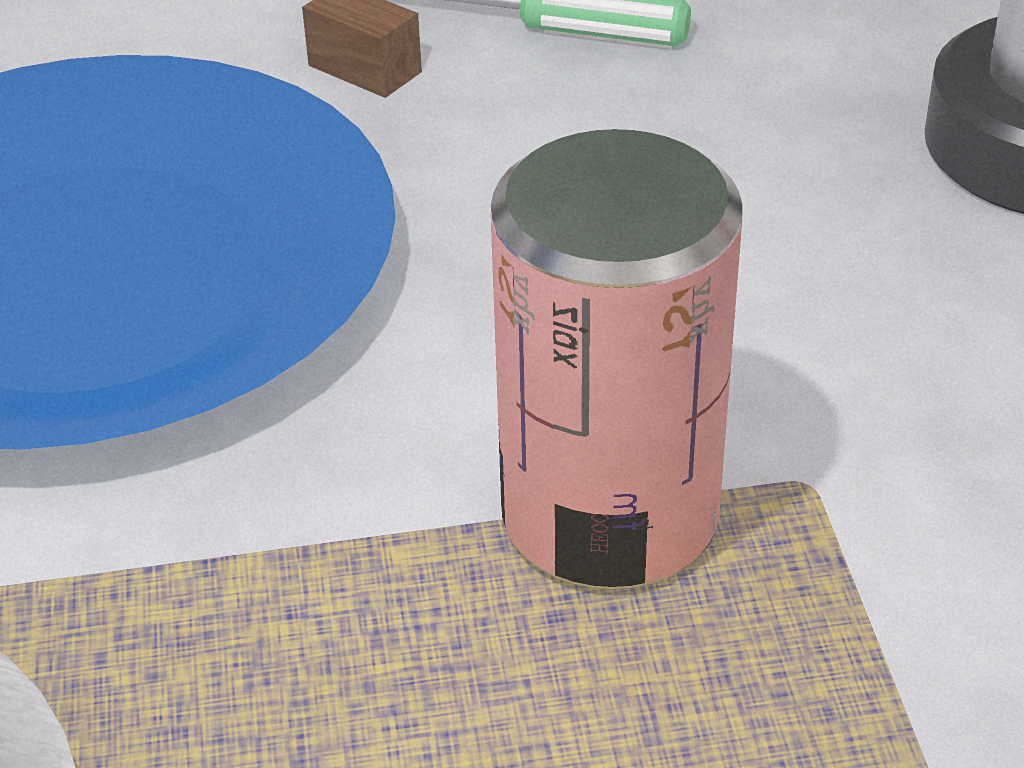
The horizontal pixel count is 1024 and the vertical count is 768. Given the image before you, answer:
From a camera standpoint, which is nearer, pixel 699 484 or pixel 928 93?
pixel 699 484

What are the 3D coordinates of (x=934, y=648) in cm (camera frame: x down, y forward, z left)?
(7.5, 52.8, -12.0)

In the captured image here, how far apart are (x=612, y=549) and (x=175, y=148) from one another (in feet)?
0.892

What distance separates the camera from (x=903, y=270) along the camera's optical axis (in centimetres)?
65.4

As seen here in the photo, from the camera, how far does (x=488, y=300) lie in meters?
0.646

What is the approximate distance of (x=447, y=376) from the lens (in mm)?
618

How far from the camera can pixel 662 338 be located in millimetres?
478

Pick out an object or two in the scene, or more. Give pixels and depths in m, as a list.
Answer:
- block (363, 42): 0.730 m

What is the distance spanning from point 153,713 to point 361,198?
0.713 feet

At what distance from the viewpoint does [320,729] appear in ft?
1.674

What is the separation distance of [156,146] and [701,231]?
30.1 centimetres

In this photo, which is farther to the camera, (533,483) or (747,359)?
(747,359)

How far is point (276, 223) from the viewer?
0.671 m

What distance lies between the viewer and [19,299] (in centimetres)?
64.6

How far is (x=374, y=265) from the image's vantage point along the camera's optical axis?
0.624 m

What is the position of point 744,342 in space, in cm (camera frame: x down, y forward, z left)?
(-1.4, 62.7, -7.8)

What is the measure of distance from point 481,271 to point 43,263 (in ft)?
0.510
